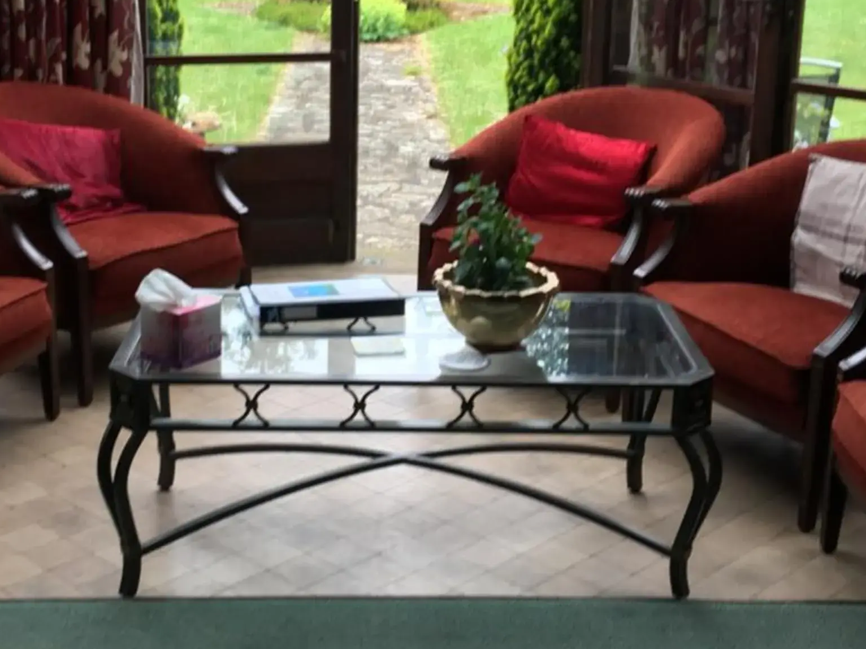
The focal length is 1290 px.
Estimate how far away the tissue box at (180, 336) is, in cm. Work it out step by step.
Endpoints: (139, 331), (222, 331)
Actual span ≈ 17.8 cm
Span in the image = 222 − 139 = 83 px
Distance from the camera = focal length × actual span ÷ span in the image = 1290 × 17.8 ÷ 83 = 276.7 cm
